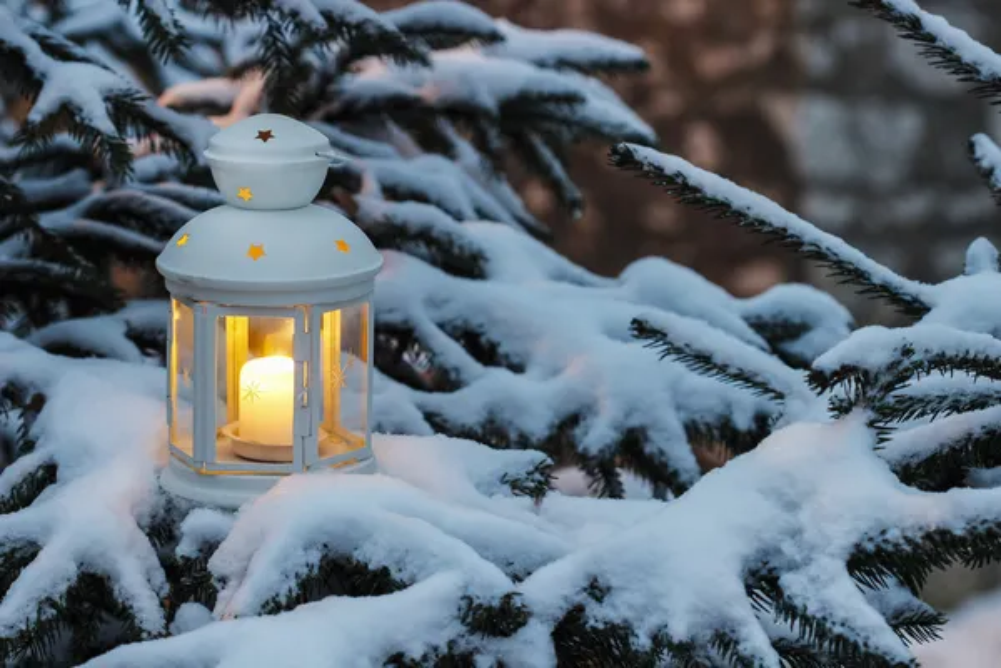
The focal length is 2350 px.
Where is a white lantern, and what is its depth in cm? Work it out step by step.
Pixel: (267, 321)
Endpoints: (254, 495), (277, 117)
Size in the image = √((277 - 254)² + (495 - 117)²) = 379 px
Actual size ≈ 22.3 cm
Depth = focal length · actual size / size in the image = 2350 · 22.3 / 379 = 138.3 cm
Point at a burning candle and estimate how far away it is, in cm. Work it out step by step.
Pixel: (267, 399)
Endpoints: (266, 445), (271, 356)
Size in the image = √((271 - 266)² + (445 - 356)²) = 89 px
Actual size ≈ 5.3 cm
Depth = focal length · actual size / size in the image = 2350 · 5.3 / 89 = 139.9 cm
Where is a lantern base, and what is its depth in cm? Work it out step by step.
Pixel: (231, 483)
Endpoints: (164, 488), (376, 471)
Size in the image = √((376 - 164)² + (488 - 471)²) = 213 px
Actual size ≈ 12.4 cm
Depth = focal length · actual size / size in the image = 2350 · 12.4 / 213 = 136.8 cm
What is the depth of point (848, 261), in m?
1.288
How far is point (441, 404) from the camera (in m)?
1.604
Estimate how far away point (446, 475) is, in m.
1.397
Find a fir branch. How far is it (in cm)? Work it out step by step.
Pixel: (771, 224)
Endpoints: (614, 147), (928, 304)
Size in the image = √((928 - 614)² + (304 - 147)²) = 351 px
Actual size ≈ 19.2 cm
Depth = focal length · actual size / size in the image = 2350 · 19.2 / 351 = 128.5 cm
